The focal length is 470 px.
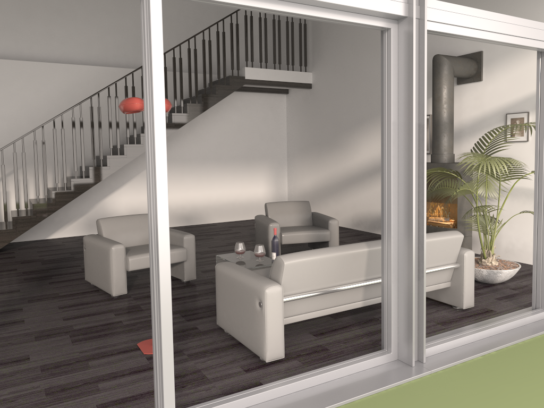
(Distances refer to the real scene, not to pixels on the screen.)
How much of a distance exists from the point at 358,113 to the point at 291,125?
2.19 meters

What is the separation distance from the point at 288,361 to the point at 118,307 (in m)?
1.95

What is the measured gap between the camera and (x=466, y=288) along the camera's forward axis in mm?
4037

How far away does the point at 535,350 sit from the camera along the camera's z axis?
10.7 feet

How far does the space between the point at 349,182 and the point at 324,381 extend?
6.01m

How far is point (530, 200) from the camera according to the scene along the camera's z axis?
5.65m

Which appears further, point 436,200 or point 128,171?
point 128,171

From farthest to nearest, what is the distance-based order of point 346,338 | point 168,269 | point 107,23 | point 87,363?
point 107,23, point 346,338, point 87,363, point 168,269

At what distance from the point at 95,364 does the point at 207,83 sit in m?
7.03

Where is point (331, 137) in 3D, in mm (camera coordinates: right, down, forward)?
(1141, -914, 8984)

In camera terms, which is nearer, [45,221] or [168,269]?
[168,269]

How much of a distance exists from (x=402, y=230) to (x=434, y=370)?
0.90m

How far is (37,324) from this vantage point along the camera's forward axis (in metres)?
3.96

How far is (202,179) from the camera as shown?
9.46 metres

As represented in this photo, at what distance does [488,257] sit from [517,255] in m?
1.19

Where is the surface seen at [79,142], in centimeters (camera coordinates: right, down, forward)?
(-339, -77, 828)

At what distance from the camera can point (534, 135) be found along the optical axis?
558cm

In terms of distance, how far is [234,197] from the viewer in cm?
982

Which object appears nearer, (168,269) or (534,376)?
(168,269)

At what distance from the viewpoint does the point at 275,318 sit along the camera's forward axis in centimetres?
308

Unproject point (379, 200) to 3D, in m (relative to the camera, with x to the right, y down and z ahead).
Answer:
(1.81, 0.25, 7.92)

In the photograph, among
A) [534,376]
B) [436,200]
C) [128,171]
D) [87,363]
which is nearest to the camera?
[534,376]

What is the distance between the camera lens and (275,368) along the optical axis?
306 cm
